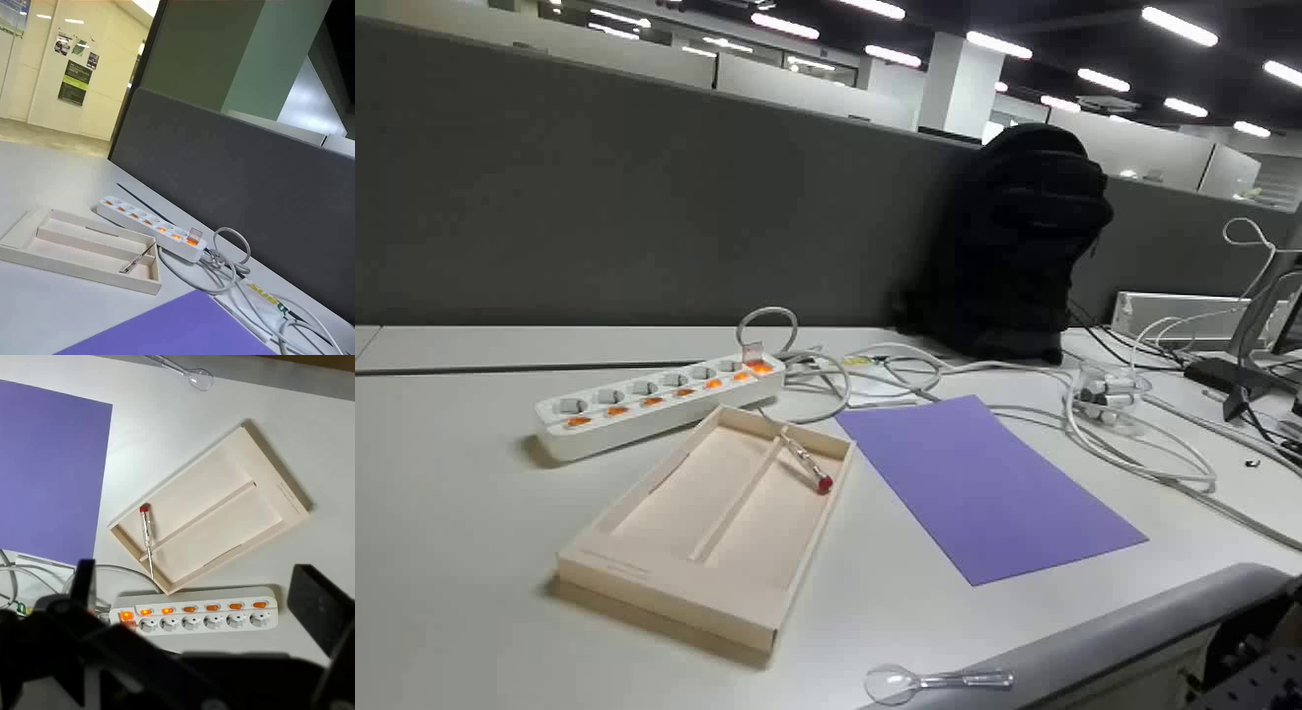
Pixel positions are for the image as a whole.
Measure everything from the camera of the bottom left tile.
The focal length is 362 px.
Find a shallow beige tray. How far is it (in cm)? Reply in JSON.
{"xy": [267, 478], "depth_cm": 55.7}
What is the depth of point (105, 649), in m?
0.09
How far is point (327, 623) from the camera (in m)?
0.13
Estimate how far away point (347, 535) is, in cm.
61.0
